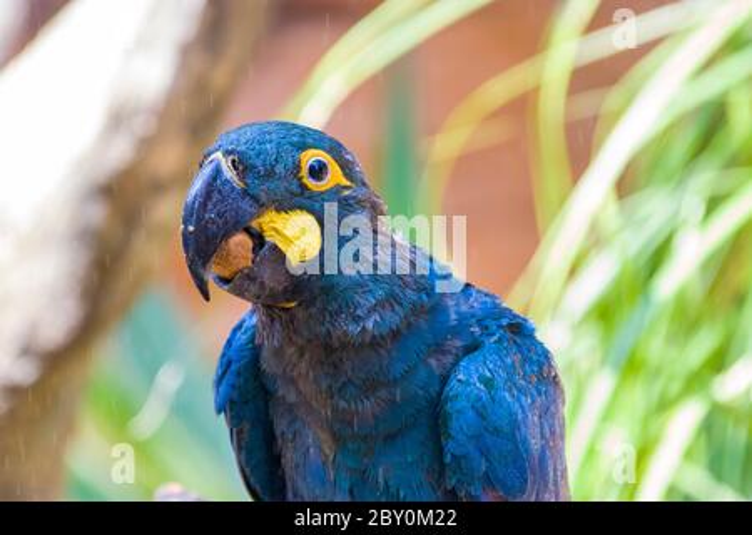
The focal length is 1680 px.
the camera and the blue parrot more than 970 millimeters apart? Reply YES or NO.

NO

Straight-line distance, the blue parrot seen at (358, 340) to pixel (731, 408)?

319 millimeters

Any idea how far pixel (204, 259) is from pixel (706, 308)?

440 millimeters

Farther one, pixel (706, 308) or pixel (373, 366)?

Pixel (706, 308)

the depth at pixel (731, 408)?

987 millimeters

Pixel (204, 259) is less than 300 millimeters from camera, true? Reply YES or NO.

NO

